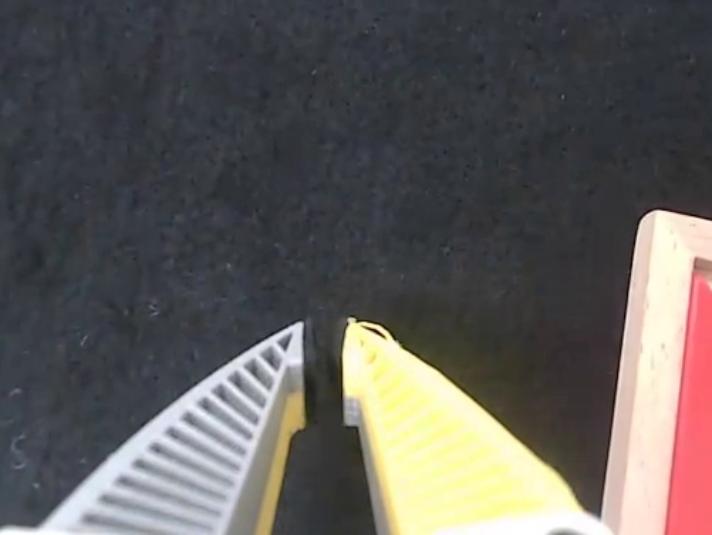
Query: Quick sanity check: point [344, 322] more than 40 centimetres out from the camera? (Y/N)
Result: N
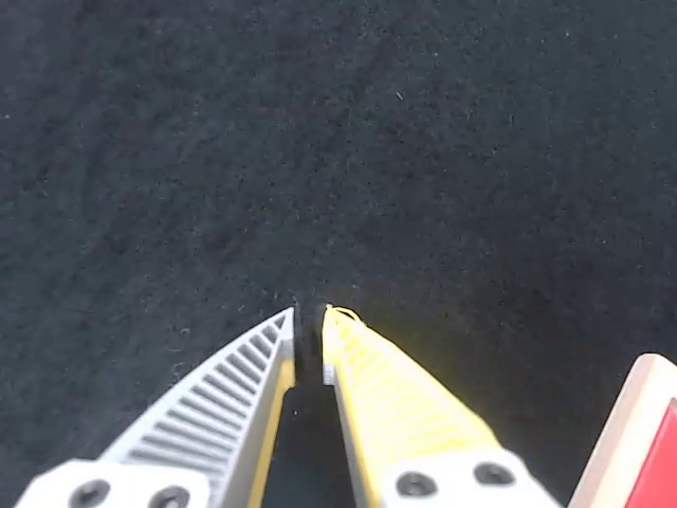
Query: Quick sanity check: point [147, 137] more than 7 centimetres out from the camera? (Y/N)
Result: Y
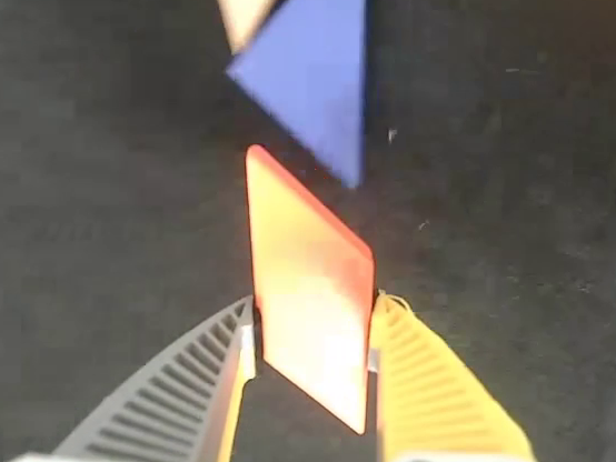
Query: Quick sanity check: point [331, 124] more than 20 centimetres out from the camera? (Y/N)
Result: N
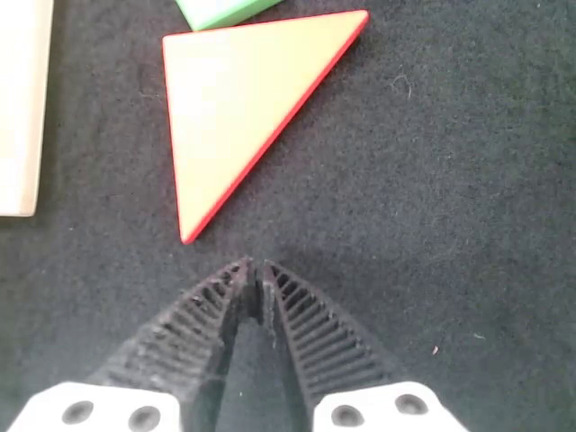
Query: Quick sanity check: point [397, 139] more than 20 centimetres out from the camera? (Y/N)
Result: N
